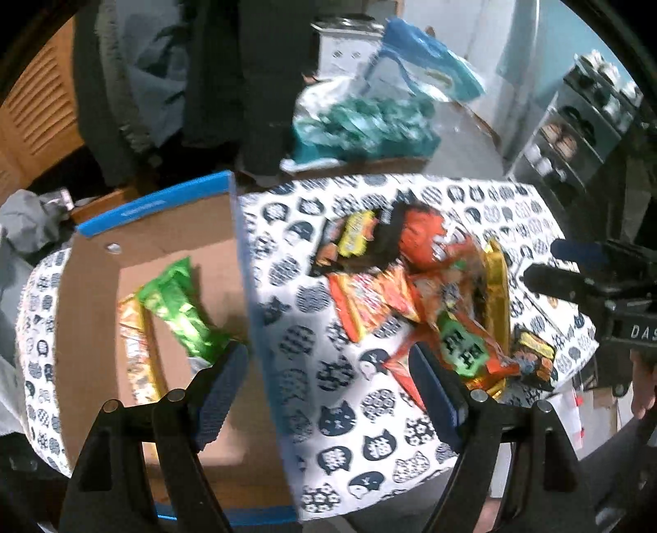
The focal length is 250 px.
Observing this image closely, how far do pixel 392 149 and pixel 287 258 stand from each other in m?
0.36

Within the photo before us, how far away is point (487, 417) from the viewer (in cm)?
5.8

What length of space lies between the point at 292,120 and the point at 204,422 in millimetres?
460

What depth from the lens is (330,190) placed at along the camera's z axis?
35.0cm

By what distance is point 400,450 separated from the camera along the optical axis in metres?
0.21

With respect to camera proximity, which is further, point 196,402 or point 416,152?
point 416,152

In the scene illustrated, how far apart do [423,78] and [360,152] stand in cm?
21.1

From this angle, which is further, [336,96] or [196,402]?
[336,96]

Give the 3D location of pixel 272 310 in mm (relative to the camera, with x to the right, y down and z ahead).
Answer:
(-61, 38, 277)

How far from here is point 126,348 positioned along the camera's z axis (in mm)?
214

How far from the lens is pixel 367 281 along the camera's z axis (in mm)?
265

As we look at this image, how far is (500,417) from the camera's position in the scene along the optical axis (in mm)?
57

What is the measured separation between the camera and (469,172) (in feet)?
3.32

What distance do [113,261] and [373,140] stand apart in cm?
45.7

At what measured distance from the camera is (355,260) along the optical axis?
10.05 inches

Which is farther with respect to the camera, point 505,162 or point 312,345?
point 505,162

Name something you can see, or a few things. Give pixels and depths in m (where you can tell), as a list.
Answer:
- yellow pack (136, 348): 0.216 m
- metal shelf rack (575, 123)
- gold-wrapped pack (499, 287): 0.265 m
- blue-edged cardboard box (95, 295)
- green pack (181, 307): 0.214 m
- cat-print tablecloth (337, 410): 0.228 m

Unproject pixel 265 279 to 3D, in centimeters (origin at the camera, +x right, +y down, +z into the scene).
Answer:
(-7.3, 0.4, 29.6)
